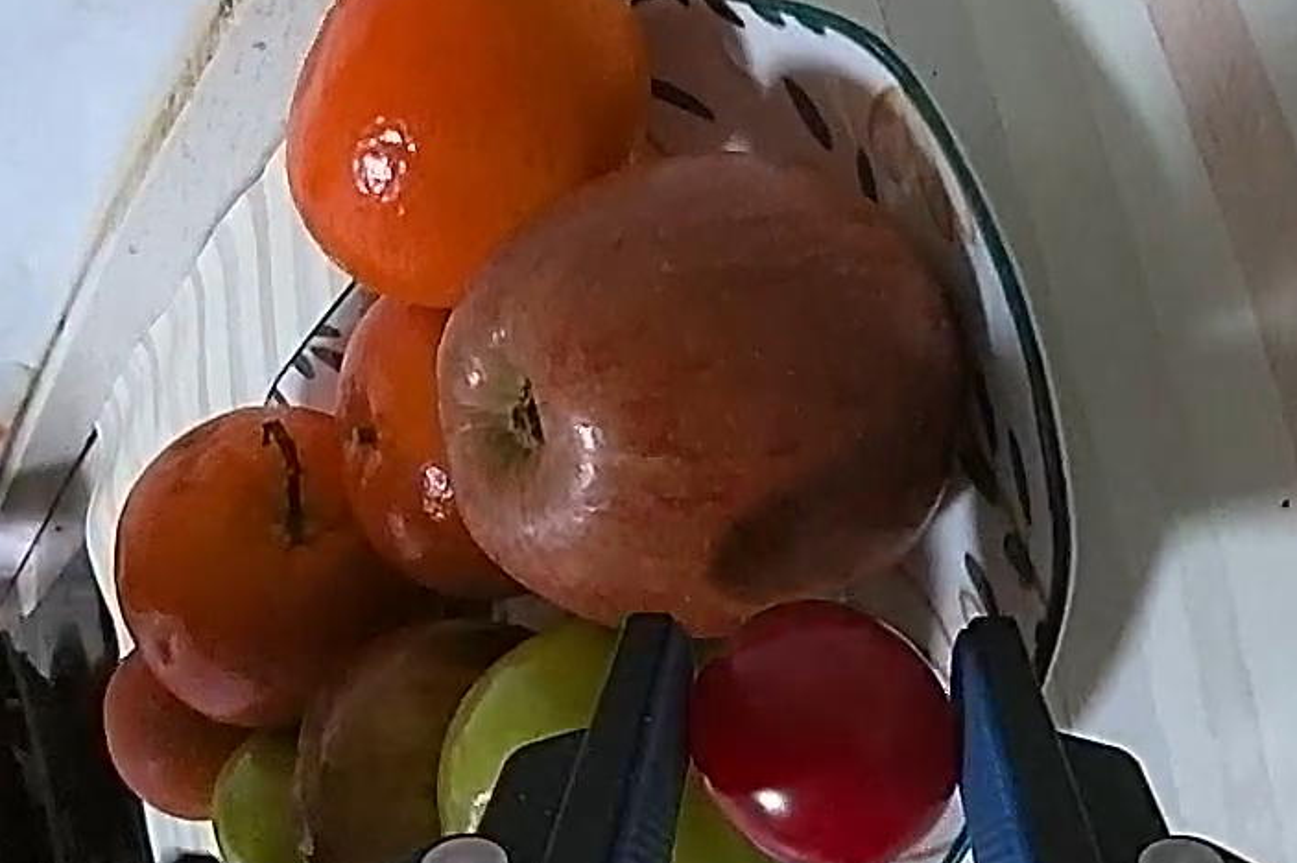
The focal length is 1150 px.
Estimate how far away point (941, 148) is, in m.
0.14
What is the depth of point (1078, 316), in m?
0.16
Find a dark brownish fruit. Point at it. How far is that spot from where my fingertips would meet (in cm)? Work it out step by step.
Where the fingertips would meet: at (826, 671), depth ≈ 12.9 cm
Dark brownish fruit: at (696, 391), depth ≈ 12.2 cm
Forward = object depth - fingertip depth = 12.2 - 12.9 = -0.7 cm
Right of the fingertips ≈ -1.4 cm
Down from the fingertips ≈ -3.3 cm
Distance = √(forward² + right² + down²) = √((-0.7)² + (-1.4)² + (-3.3)²) = 3.7 cm
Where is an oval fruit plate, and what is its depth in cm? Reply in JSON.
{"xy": [748, 74], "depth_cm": 17.0}
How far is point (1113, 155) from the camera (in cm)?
15.6
